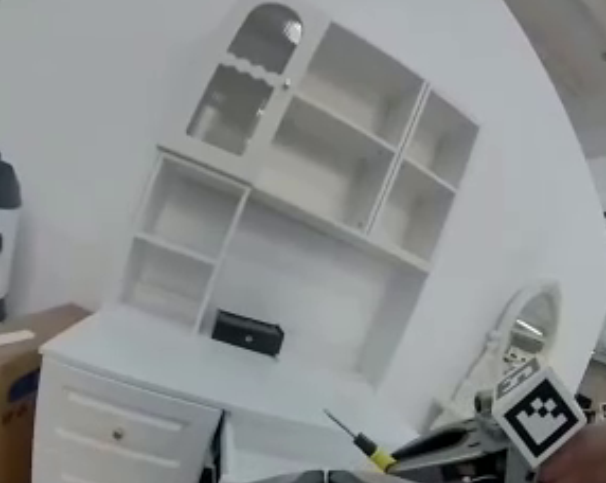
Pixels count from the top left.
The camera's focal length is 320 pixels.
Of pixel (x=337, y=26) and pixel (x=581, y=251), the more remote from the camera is pixel (x=581, y=251).
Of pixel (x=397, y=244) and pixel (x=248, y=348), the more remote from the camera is pixel (x=397, y=244).
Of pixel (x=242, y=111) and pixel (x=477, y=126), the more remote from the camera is pixel (x=477, y=126).
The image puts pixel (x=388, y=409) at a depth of 0.911 m.
